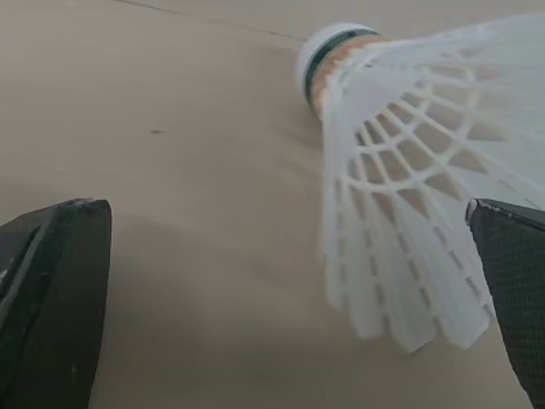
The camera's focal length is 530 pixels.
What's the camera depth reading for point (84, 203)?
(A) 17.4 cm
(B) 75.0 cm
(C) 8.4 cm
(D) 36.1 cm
C
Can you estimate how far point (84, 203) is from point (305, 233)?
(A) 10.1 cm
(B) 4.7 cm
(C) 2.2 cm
B
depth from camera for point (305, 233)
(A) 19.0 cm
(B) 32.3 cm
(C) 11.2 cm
C
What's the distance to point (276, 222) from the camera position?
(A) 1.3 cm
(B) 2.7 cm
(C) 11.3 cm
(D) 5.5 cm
C
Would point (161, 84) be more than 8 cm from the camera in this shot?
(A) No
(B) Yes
B
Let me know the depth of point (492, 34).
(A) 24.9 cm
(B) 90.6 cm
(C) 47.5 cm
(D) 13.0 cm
D
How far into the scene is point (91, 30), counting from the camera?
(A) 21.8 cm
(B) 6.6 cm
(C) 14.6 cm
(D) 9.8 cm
C
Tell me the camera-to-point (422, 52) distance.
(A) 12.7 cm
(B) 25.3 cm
A
